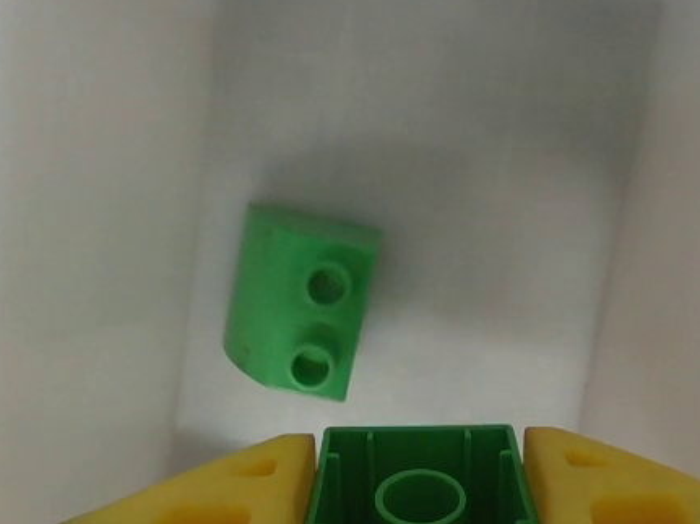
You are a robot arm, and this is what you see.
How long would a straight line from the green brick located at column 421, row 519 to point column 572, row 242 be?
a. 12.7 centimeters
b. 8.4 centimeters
b.
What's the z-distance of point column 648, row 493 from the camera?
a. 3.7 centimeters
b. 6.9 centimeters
b.
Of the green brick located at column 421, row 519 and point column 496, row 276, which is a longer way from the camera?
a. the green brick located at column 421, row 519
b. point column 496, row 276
b.
